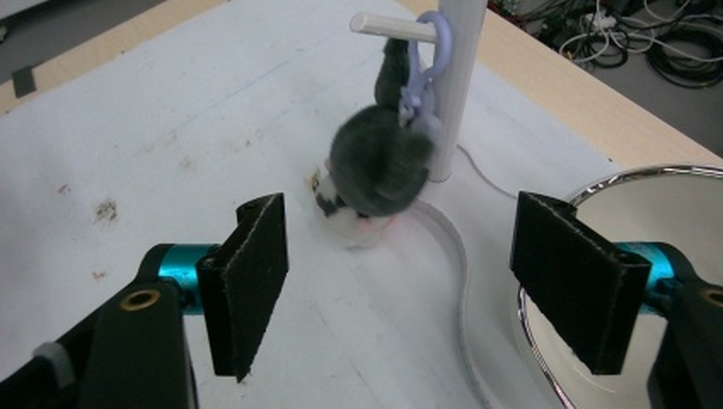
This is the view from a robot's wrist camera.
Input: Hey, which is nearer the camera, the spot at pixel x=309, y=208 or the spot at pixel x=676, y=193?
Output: spot at pixel x=676, y=193
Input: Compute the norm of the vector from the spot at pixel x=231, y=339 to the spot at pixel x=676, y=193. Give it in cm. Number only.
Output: 19.4
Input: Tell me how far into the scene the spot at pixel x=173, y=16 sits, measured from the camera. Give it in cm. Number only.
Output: 42.2
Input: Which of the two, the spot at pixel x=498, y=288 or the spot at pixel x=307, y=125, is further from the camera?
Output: spot at pixel x=307, y=125
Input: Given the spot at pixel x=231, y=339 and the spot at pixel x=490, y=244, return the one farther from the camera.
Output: spot at pixel x=490, y=244
